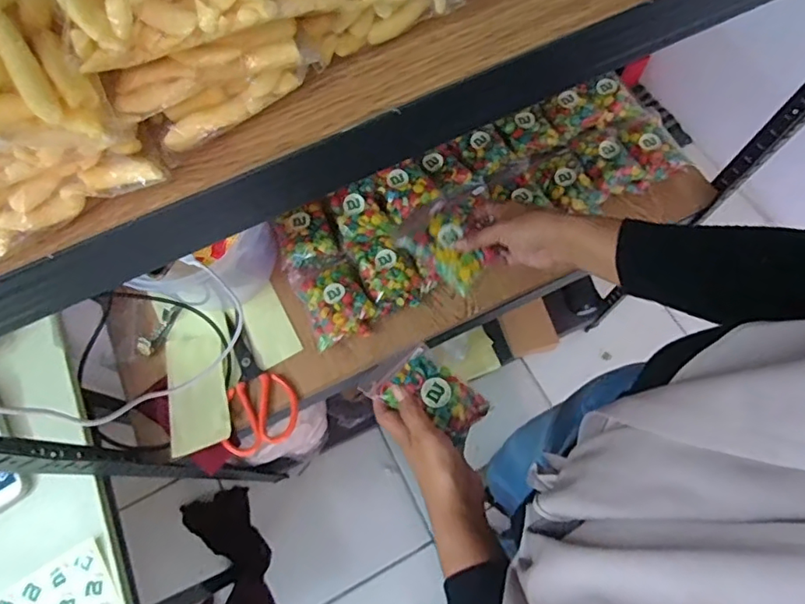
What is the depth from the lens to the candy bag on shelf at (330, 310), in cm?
75.9
